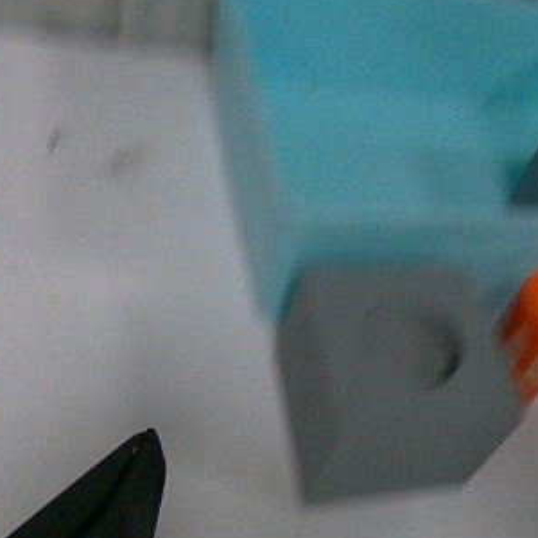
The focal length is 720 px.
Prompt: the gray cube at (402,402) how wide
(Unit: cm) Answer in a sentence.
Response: I'd put it at 11.3 cm.

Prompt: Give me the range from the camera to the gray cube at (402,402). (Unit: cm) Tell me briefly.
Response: Estimated at 31.6 cm.

